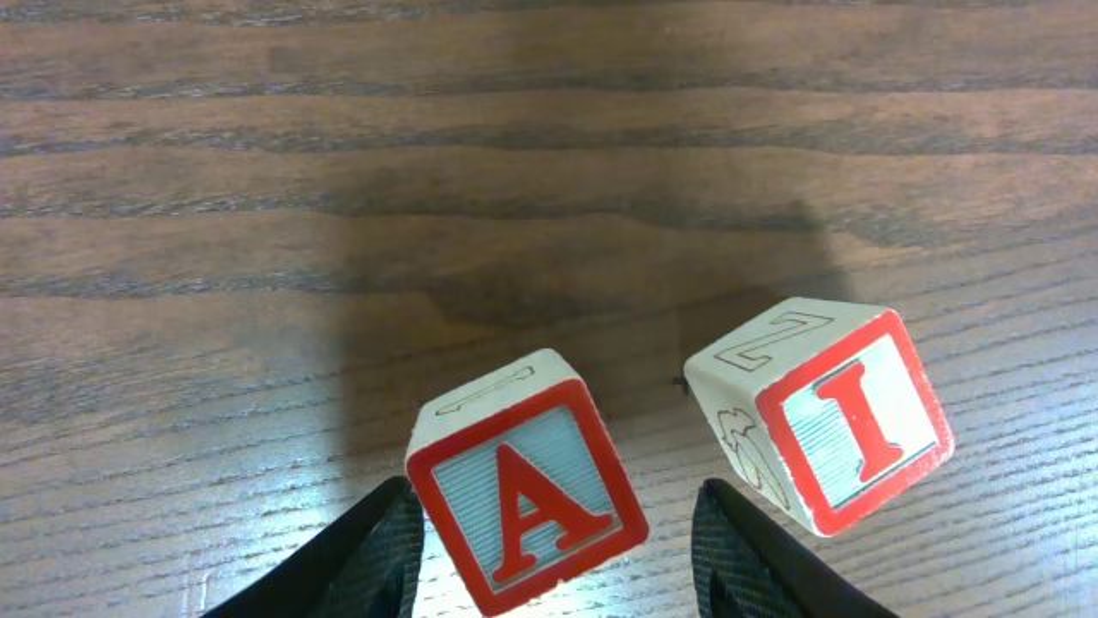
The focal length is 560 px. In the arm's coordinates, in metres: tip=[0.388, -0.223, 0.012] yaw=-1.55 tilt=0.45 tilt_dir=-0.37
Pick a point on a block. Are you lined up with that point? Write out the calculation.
Block: pixel (517, 472)
Where the gripper would land: (548, 507)
Gap right in the image ≈ -0.006 m
Gap up in the image ≈ 0.009 m
Image right, in the arm's axes = (cos(yaw), sin(yaw)) = (cos(-1.55), sin(-1.55)) = (0.021, -1.000)
Image up, in the arm's axes = (-sin(yaw), cos(yaw)) = (1.000, 0.021)
Move = gap right * image right + gap up * image up = -0.006 * (0.021, -1.000) + 0.009 * (1.000, 0.021) = (0.009, 0.006) m
Goal = tip + move = (0.388, -0.223) + (0.009, 0.006) = (0.397, -0.217) m
Length of the move = sqrt(0.009^2 + 0.006^2) = 0.011 m
Lined up (within 0.02 m)? 0.011 < 0.02, so yes
